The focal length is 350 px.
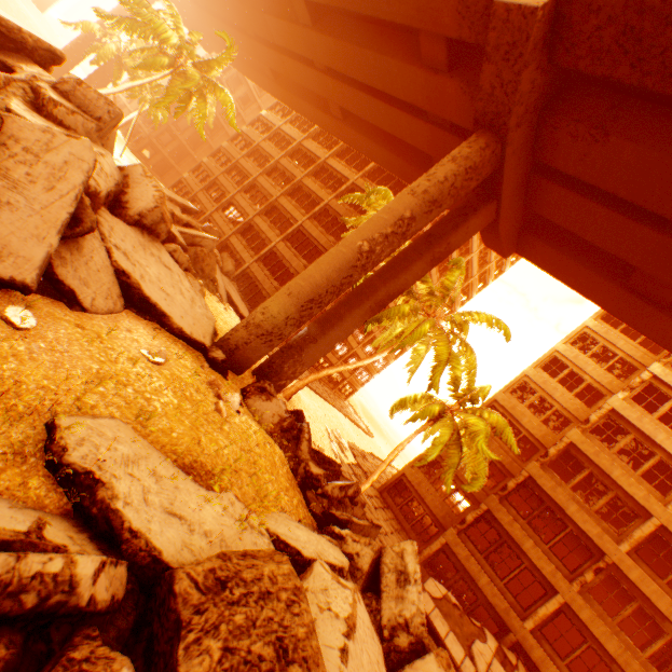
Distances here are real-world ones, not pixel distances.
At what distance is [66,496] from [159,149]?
5693cm

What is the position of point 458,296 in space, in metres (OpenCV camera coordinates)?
(16.70, -5.39, 47.05)

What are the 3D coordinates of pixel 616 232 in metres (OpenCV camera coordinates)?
(10.77, -3.97, 13.36)

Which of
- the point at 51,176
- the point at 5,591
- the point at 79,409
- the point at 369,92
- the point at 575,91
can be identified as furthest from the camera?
the point at 369,92

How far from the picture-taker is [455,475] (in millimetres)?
25193

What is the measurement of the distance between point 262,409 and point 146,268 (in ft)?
19.2

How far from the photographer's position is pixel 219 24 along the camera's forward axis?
35.2m

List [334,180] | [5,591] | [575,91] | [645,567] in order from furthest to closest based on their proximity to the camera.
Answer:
[334,180] > [645,567] > [575,91] > [5,591]

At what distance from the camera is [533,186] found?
15.2m

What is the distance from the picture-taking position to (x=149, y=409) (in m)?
6.71

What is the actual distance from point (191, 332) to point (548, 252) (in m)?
16.9

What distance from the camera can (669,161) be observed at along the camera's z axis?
33.9ft

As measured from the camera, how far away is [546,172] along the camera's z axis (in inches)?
575

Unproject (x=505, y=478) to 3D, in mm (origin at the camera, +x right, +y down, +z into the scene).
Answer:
(11846, 9979, 24102)

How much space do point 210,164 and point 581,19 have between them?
129 feet

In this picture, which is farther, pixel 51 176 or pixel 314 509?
pixel 314 509

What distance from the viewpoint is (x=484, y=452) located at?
12.0 metres

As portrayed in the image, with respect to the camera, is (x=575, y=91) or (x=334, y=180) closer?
(x=575, y=91)

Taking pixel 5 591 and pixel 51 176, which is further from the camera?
pixel 51 176

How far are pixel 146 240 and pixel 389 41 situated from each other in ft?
53.8

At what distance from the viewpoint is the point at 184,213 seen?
2374cm

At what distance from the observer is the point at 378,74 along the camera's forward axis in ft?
62.9

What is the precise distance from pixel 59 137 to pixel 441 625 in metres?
20.7
